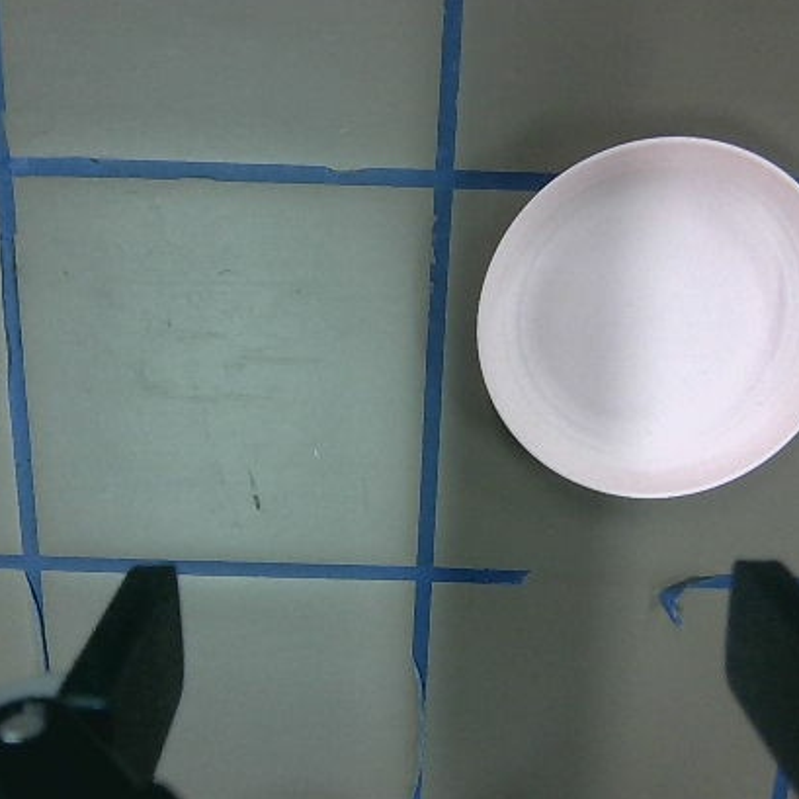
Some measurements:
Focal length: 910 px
Need to align with the plate at (665, 297): what's my horizontal and vertical correction? Measure in millimeters.
You'd go 133 millimetres right and 2 millimetres up.
Forward distance along the tool axis, fingertips to the plate at (665, 297)? Measure in millimeters.
Around 356 millimetres forward.
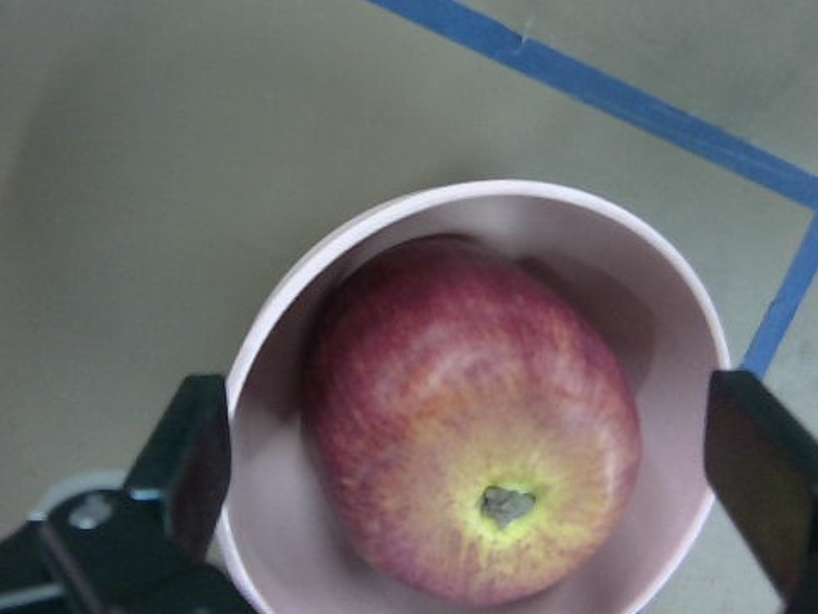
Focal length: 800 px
Need to align with the bowl at (288, 558): what's my horizontal and vertical correction? Measure in millimeters.
You'd go 40 millimetres left and 48 millimetres down.
Forward distance along the tool axis, fingertips to the bowl at (288, 558)? Measure in millimeters.
Around 17 millimetres forward.
